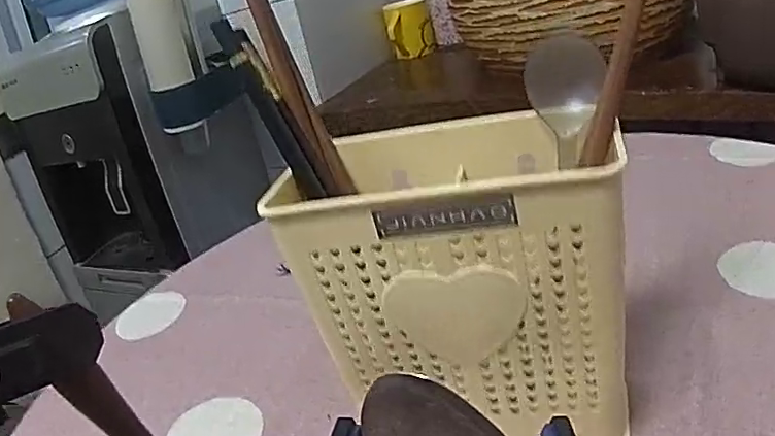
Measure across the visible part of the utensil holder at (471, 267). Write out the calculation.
True size: about 13.0 cm
Opposite edges: (301, 290), (623, 286)
Apparent size = sqrt((623 - 301)^2 + (290 - 286)^2) = 322 px
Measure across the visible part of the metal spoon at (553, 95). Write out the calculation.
True size: about 3.0 cm
Opposite edges: (525, 87), (593, 108)
Apparent size = sqrt((593 - 525)^2 + (108 - 87)^2) = 71 px
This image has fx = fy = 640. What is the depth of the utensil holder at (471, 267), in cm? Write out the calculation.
Depth = focal length * true size / apparent size = 640 * 13.0 / 322 = 25.8 cm
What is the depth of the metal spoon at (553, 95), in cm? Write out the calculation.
Depth = focal length * true size / apparent size = 640 * 3.0 / 71 = 27.0 cm
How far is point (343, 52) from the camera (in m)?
1.038
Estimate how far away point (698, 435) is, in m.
0.292
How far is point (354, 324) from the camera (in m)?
0.265
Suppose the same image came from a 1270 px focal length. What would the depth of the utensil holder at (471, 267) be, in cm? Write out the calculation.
Depth = focal length * true size / apparent size = 1270 * 13.0 / 322 = 51.3 cm
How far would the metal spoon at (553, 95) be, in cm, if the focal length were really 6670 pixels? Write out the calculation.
Depth = focal length * true size / apparent size = 6670 * 3.0 / 71 = 281.8 cm
